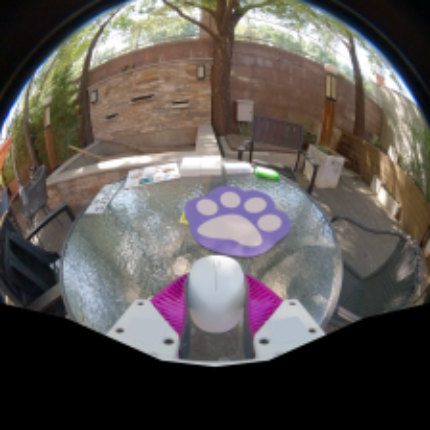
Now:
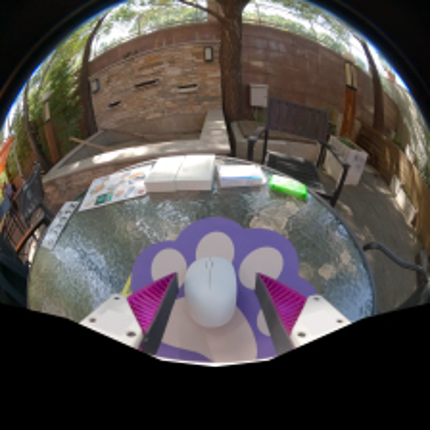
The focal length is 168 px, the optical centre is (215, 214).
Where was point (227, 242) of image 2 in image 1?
[236, 195]
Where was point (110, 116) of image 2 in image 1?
[106, 127]
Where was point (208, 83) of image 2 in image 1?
[199, 100]
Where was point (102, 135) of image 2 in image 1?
[98, 146]
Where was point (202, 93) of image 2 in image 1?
[193, 109]
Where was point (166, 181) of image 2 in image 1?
[194, 169]
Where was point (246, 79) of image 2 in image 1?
[234, 96]
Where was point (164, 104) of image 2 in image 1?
[158, 119]
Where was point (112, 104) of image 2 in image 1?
[109, 116]
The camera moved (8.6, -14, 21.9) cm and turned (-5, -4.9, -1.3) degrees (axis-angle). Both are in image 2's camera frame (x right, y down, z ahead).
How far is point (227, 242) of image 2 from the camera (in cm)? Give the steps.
Match in image 1: (236, 195)
Lens distortion: small
Without the rotation = (236, 195) rotated by (5, 4.9, 1.3) degrees = (252, 180)
Shift in y = 180 - 242 = -62 px
Pixels from centre = 180 - 214 = -34 px
Depth = (focal length * move down - pixels from centre * move ahead) / shift = (168 * (-14) - (-34) * 21.9) / (-62) = (-2352 - (-744.6)) / (-62) = -1607.4 / (-62) = 25.9 cm
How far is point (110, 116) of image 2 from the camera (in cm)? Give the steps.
Match in image 1: (106, 127)
Lens distortion: too large to triangulate
Depth by eye ~ 237.3 cm
